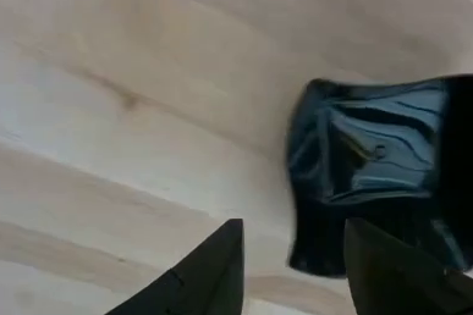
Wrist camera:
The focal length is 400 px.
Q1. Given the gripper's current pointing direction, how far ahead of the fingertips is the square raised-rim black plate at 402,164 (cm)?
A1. Around 6.2 cm

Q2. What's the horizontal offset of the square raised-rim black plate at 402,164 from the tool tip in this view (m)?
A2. 0.047 m right

